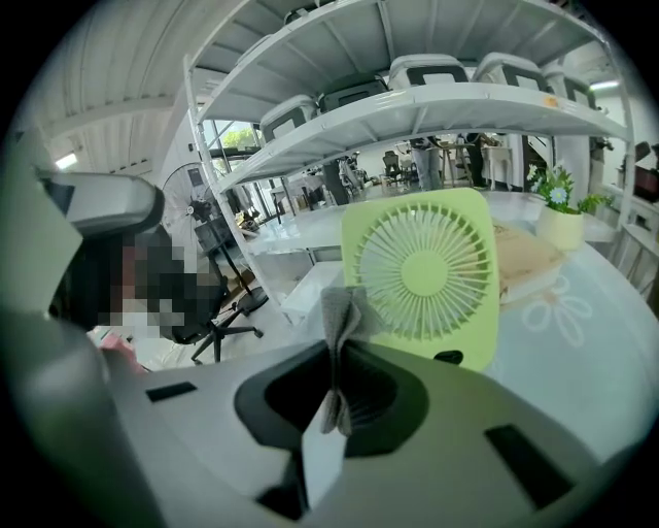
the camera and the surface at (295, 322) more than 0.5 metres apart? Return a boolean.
true
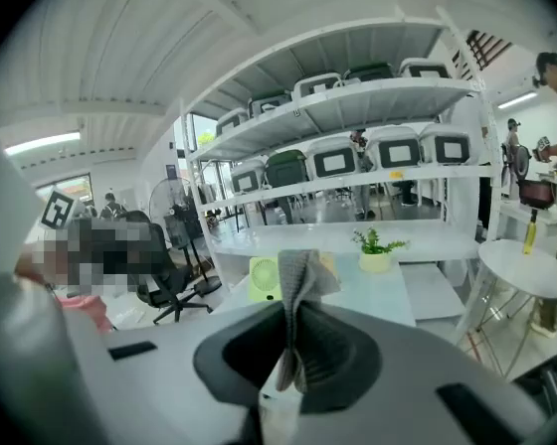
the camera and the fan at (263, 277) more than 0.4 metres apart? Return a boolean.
true
